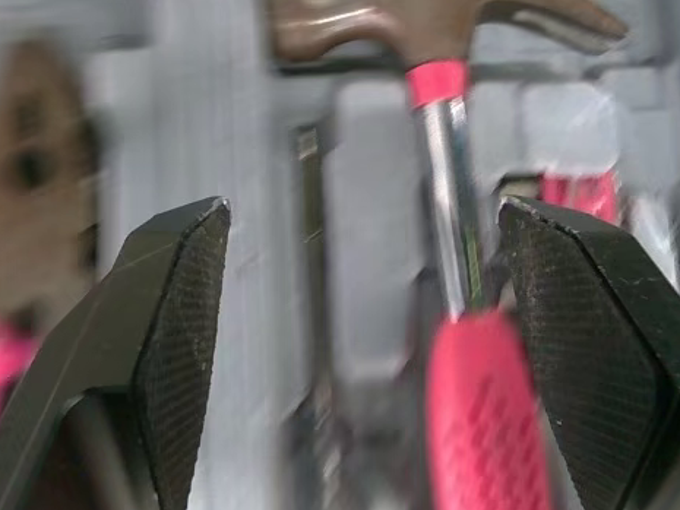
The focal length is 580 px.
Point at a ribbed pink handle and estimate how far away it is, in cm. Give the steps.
Pixel: (489, 468)
Edge pixels: (427, 429), (536, 415)
Size in pixels = sqrt((536 - 427)**2 + (429 - 415)**2) = 110 px
Real size ~ 2.1 cm
Depth = focal length * real size / size in pixels = 580 * 2.1 / 110 = 11.1 cm
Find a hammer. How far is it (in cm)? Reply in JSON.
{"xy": [420, 0], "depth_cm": 12.3}
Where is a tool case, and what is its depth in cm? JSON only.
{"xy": [196, 113], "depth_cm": 11.9}
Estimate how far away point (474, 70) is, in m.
0.127
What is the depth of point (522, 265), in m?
0.105
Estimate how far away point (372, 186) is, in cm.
12.2
